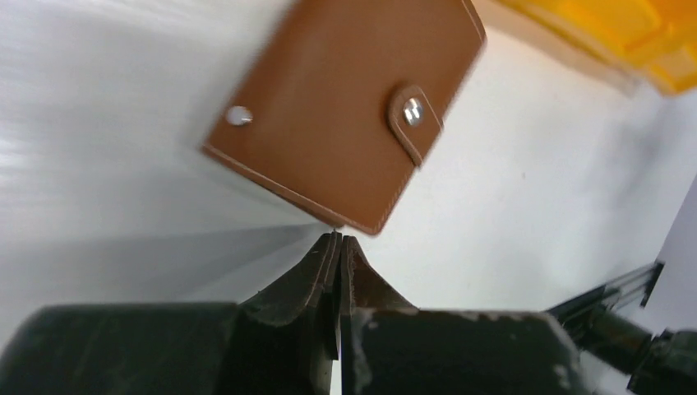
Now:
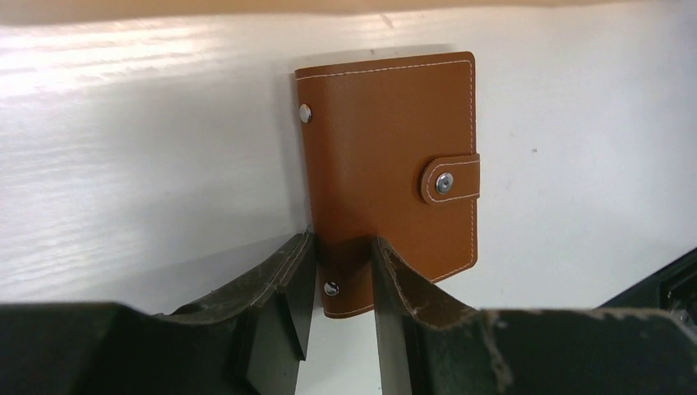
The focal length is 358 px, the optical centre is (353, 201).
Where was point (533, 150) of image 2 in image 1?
[523, 171]
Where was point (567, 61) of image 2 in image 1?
[562, 108]
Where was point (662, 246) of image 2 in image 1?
[569, 281]
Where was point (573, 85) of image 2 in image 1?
[560, 129]
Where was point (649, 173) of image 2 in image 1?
[579, 218]
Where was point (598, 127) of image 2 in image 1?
[563, 169]
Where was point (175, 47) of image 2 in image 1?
out of view
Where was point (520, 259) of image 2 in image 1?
[487, 260]
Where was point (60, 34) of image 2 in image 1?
out of view
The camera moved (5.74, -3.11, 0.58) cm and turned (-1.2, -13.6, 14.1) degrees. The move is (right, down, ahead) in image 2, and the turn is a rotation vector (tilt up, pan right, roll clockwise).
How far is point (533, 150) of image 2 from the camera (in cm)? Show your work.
Match in image 1: (523, 171)
Lens distortion: small
With the camera's turn undone = (523, 171) rotated by (1.2, 13.6, -14.1) degrees = (626, 99)
Parallax in x = 626 - 533 = 93 px
Pixels from centre = 626 - 353 = 273 px
Depth = (focal length × move right - pixels from centre × move ahead) / parallax = (358 × 5.74 - 273 × 0.58) / 93 = (2054.92 - 158.34) / 93 = 1896.58 / 93 = 20.4 cm
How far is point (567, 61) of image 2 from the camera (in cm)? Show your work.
Match in image 1: (562, 108)
Lens distortion: small
With the camera's turn undone = (562, 108) rotated by (1.2, 13.6, -14.1) degrees = (660, 12)
Parallax in x = 660 - 567 = 93 px
Pixels from centre = 660 - 353 = 307 px
Depth = (focal length × move right - pixels from centre × move ahead) / parallax = (358 × 5.74 - 307 × 0.58) / 93 = (2054.92 - 178.06) / 93 = 1876.86 / 93 = 20.2 cm
